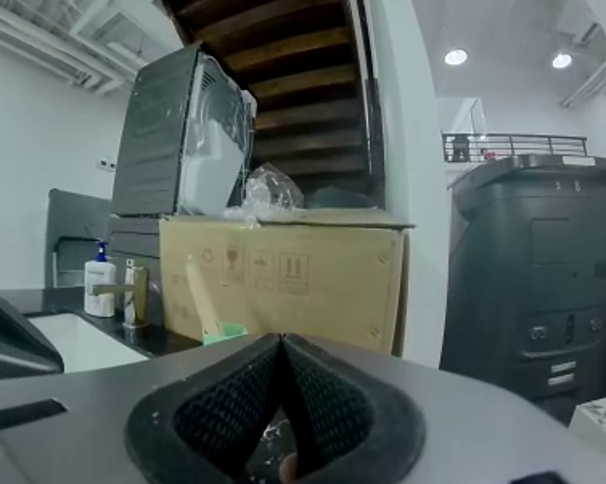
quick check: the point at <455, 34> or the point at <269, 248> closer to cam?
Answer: the point at <269, 248>
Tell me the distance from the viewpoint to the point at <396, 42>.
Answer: 56 centimeters
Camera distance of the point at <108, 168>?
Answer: 216 centimeters
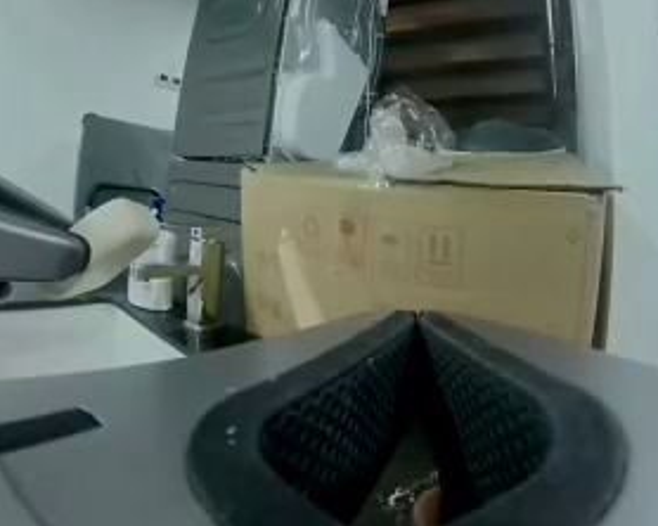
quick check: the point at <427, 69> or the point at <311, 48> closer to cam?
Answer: the point at <311, 48>
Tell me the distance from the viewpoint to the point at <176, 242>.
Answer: 70 centimeters
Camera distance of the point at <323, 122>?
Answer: 102 centimeters
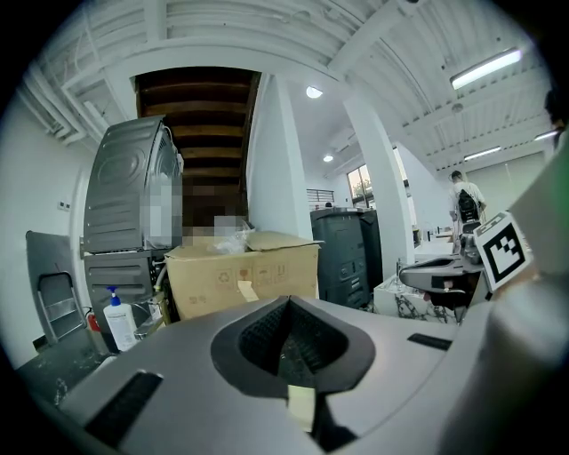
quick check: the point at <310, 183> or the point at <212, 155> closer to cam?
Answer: the point at <212, 155>
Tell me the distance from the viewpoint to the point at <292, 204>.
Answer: 78 centimeters
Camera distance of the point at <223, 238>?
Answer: 49 centimeters
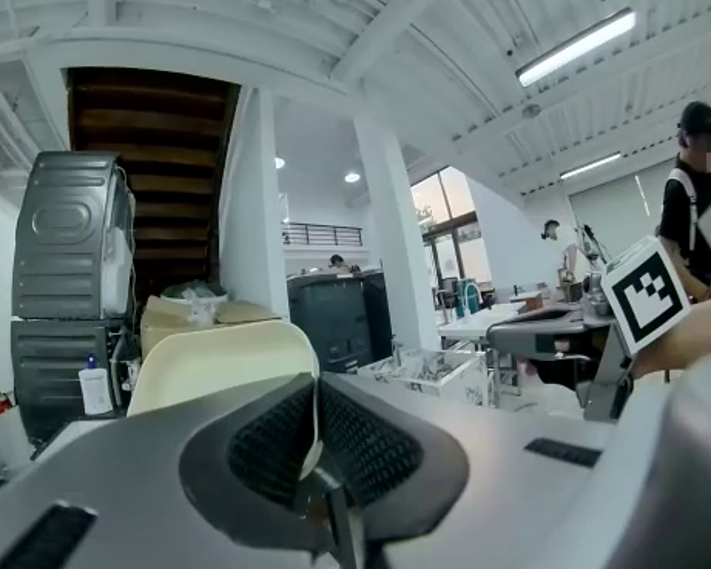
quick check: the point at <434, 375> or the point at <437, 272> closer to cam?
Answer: the point at <434, 375>
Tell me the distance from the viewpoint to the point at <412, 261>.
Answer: 153 centimeters
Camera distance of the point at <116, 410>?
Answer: 47 centimeters
